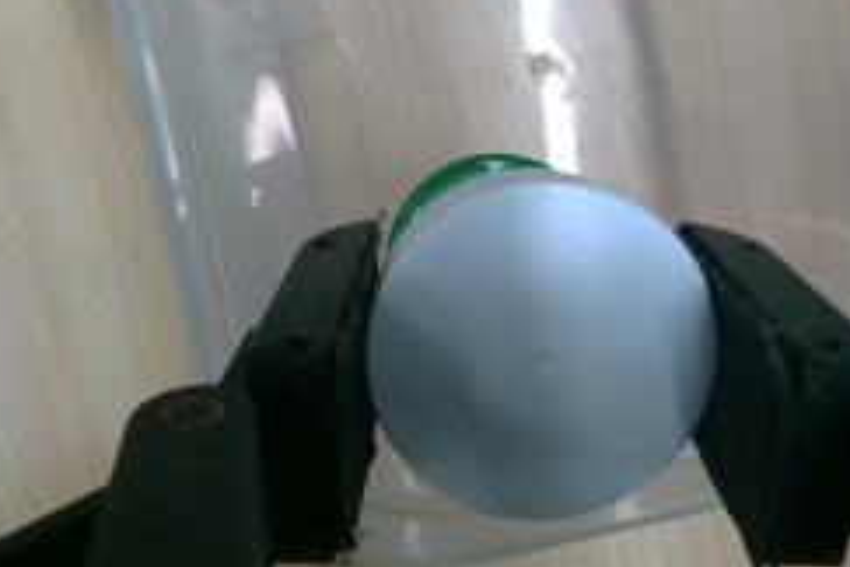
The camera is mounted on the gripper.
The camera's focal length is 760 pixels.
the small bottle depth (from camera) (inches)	3
